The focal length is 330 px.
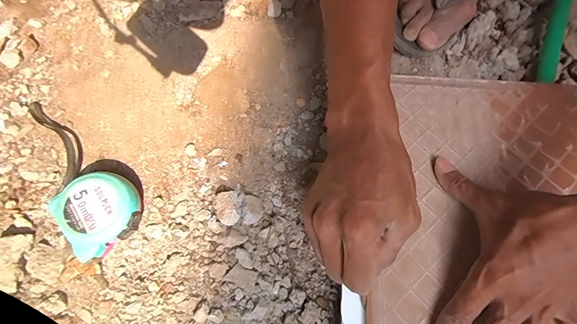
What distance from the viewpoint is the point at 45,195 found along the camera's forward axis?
1.050 feet

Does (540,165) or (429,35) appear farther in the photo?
(429,35)

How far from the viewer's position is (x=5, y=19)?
1.259ft

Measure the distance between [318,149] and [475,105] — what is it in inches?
6.78

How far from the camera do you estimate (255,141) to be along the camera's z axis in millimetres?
360

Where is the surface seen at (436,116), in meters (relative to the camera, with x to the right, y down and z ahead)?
(0.153, -0.047, 0.339)

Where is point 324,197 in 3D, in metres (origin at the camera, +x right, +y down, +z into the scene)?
(0.026, 0.025, 0.235)

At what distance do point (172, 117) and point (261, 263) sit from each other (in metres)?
0.18

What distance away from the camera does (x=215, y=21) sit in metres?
0.41

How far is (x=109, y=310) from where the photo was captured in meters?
0.30

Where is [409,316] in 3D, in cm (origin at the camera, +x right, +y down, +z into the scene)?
(9.7, 12.4, 26.5)

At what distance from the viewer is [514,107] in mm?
342

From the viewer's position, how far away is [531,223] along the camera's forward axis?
231mm

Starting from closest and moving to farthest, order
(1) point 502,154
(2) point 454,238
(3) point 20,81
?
(2) point 454,238 → (1) point 502,154 → (3) point 20,81

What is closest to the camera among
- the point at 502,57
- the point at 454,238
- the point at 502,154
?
the point at 454,238

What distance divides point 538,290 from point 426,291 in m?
0.08

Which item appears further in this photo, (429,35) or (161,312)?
(429,35)

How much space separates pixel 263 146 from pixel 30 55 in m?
0.28

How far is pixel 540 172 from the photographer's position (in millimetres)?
314

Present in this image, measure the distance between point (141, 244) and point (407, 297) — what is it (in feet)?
0.80

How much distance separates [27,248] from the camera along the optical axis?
298 mm

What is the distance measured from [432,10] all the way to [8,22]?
1.622ft
